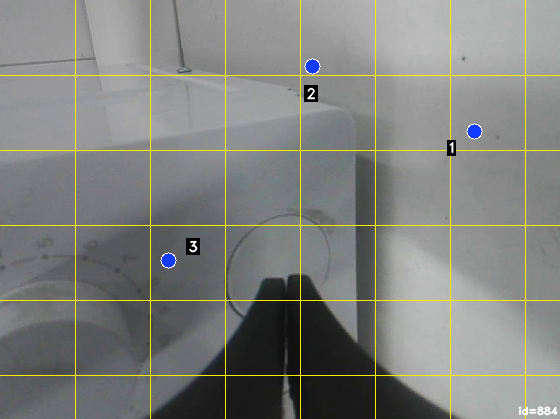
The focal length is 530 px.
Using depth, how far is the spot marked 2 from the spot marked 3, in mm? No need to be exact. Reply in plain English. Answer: Taking depth into account, the spot marked 2 and the spot marked 3 are 99 mm apart.
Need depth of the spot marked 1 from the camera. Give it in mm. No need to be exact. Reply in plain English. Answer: The camera is separated from the spot marked 1 by 130 mm.
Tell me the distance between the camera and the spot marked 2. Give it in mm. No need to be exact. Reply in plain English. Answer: The distance from the camera to the spot marked 2 is 195 mm.
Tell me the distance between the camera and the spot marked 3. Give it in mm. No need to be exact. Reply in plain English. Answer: The distance from the camera to the spot marked 3 is 130 mm.
